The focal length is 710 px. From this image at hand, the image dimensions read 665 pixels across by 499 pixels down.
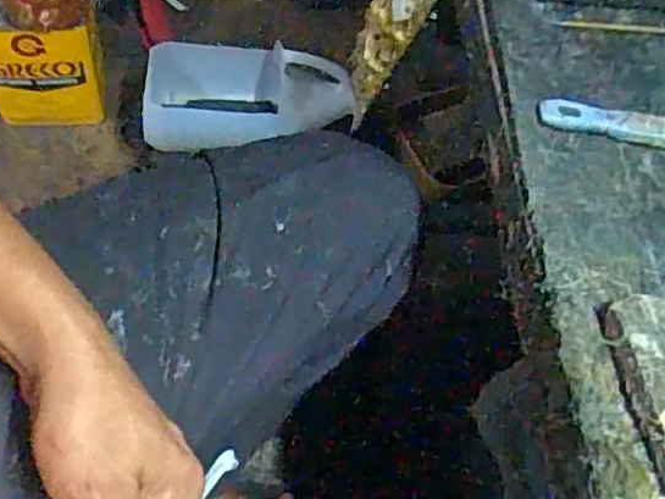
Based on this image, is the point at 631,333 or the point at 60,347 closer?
the point at 60,347

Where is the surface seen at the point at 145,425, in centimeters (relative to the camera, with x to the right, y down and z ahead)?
(-8.5, 7.9, 32.2)

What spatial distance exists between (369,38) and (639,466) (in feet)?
1.29

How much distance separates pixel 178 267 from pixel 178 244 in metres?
0.01

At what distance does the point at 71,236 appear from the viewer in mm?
405

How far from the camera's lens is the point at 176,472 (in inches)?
12.91

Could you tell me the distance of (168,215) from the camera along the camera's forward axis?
0.44 m

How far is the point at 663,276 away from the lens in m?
0.41

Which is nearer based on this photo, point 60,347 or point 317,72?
point 60,347

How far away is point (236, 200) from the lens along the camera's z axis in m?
0.46

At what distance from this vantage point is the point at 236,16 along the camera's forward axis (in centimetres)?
112.6

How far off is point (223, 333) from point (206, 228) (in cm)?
6.5

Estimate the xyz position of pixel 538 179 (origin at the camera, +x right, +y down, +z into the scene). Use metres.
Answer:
(0.110, -0.039, 0.412)

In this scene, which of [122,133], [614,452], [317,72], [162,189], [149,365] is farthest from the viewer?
[122,133]

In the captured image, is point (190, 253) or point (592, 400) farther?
point (190, 253)

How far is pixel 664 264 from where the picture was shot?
409 mm

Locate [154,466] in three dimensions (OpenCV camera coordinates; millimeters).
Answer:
(-80, 96, 320)

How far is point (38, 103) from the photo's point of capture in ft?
3.15

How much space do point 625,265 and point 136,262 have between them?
0.876ft

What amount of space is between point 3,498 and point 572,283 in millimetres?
305

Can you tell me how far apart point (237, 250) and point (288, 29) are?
0.85m

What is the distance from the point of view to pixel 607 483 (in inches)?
13.77

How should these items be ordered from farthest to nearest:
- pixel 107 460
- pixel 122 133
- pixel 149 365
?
pixel 122 133
pixel 149 365
pixel 107 460
